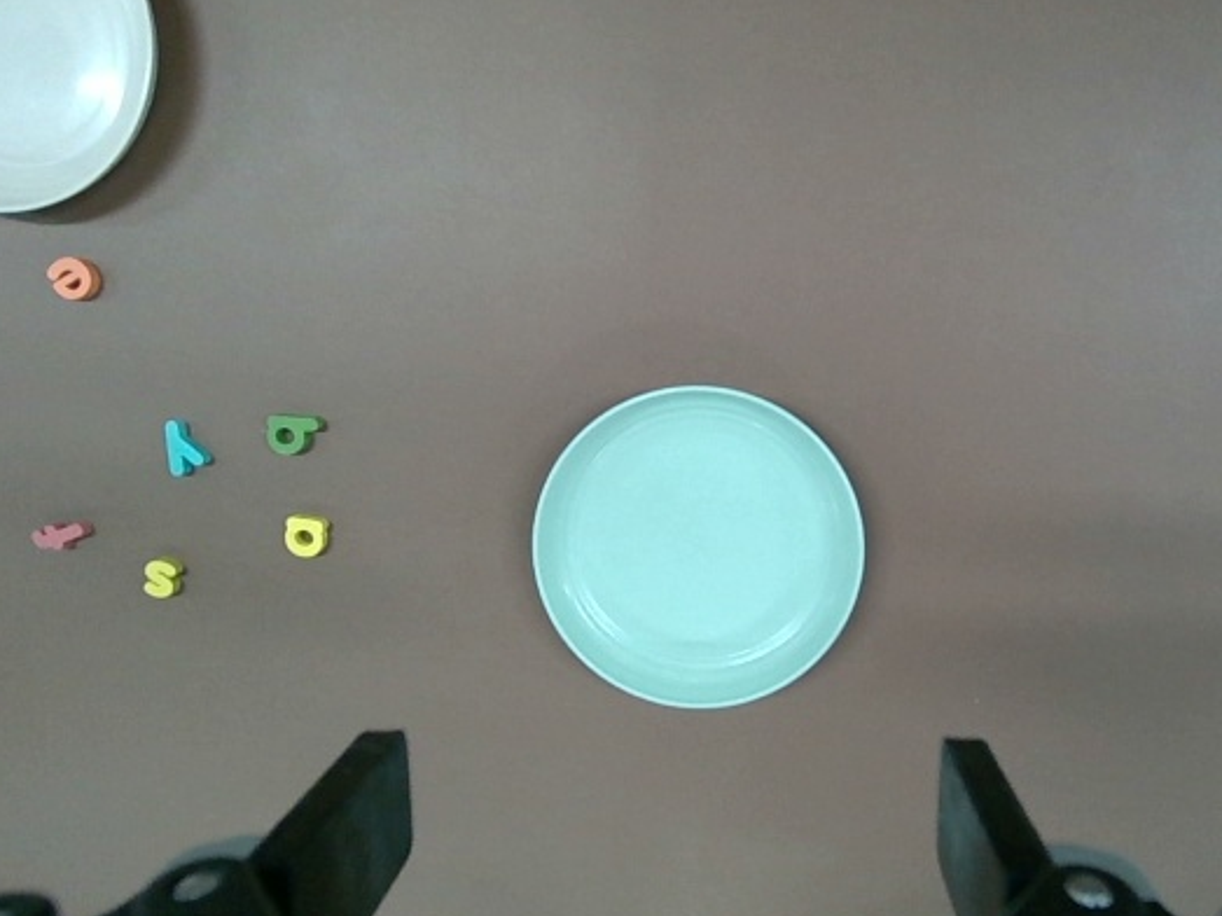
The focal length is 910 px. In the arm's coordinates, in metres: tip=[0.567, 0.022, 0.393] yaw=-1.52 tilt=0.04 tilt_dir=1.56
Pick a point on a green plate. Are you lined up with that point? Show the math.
Green plate: at (702, 545)
Going straight down, the gripper lands at: (746, 455)
Error right in the picture ≈ -0.028 m
Error up in the picture ≈ -0.057 m
Picture right, in the arm's axes = (cos(yaw), sin(yaw)) = (cos(-1.52), sin(-1.52)) = (0.051, -0.999)
Picture up, in the arm's axes = (-sin(yaw), cos(yaw)) = (0.999, 0.051)
Move = error right × picture right + error up × picture up = -0.028 × (0.051, -0.999) + (-0.057) × (0.999, 0.051) = (-0.058, 0.025) m
New position = tip + move = (0.567, 0.022) + (-0.058, 0.025) = (0.509, 0.047) m
Distance to move = √((-0.058)² + 0.025²) = 0.063 m
Lined up (within 0.02 m)? 0.063 ≥ 0.02, so no
